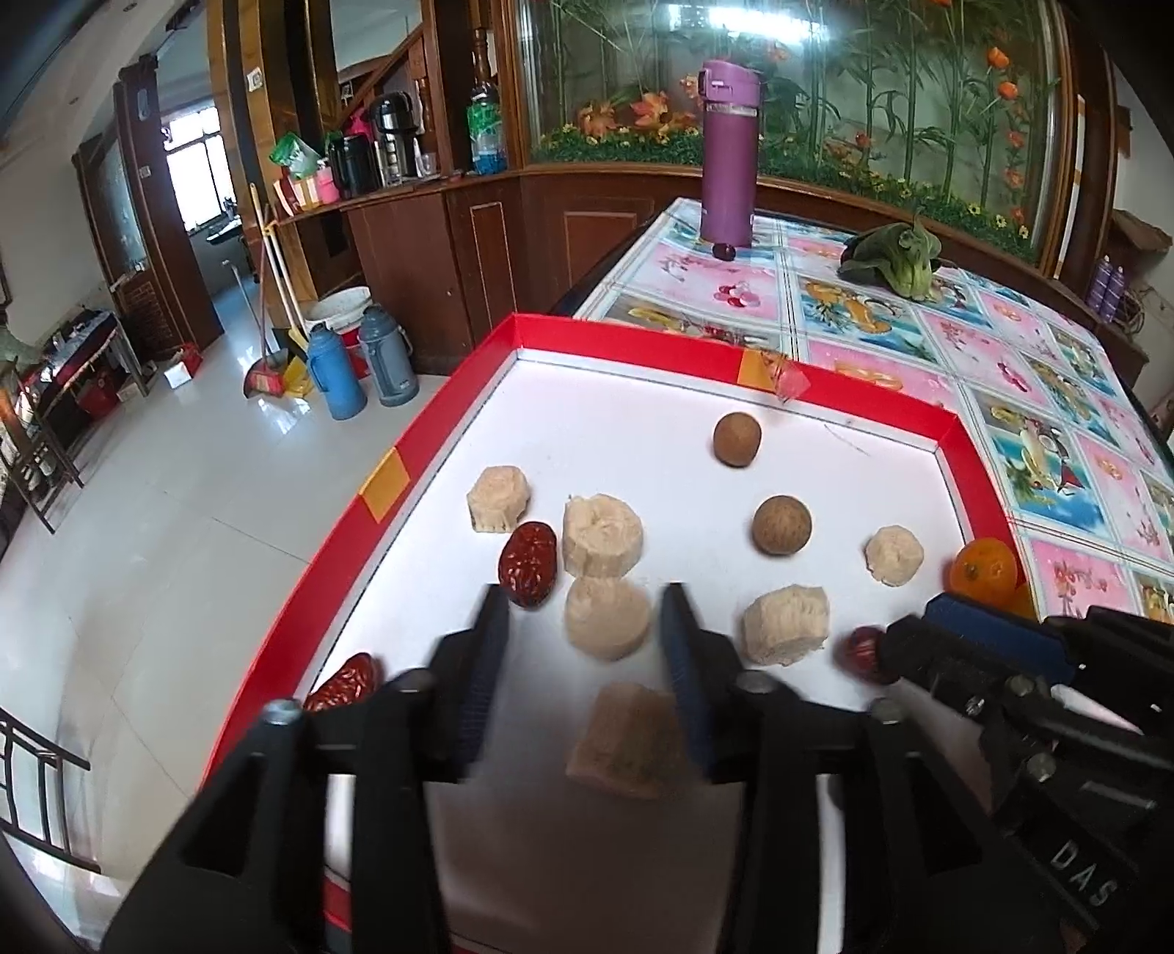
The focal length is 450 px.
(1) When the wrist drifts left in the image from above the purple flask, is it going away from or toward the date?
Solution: toward
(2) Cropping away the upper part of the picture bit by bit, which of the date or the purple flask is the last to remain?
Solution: the date
